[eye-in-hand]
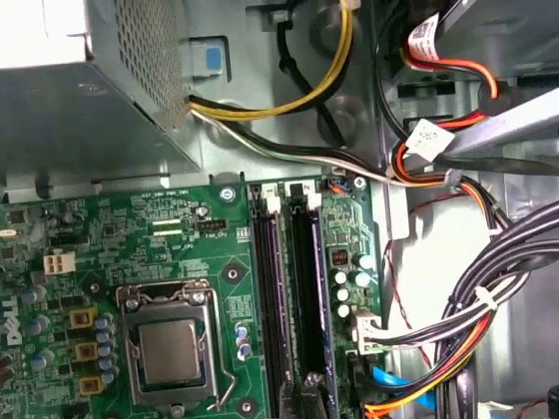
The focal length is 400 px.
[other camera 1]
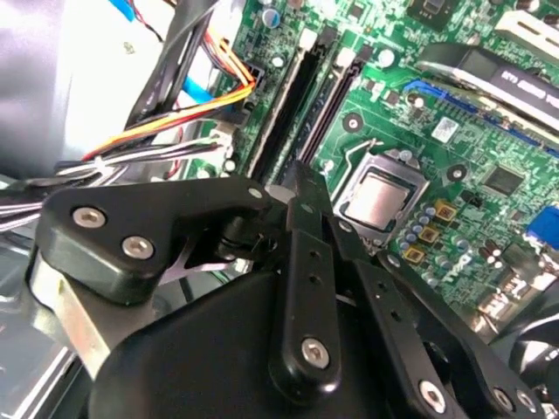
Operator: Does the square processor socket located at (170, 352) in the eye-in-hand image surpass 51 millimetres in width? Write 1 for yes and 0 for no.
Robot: 0
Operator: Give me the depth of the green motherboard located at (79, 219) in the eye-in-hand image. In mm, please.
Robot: 211 millimetres
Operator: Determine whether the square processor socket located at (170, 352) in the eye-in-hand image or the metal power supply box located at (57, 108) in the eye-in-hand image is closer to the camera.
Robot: the metal power supply box
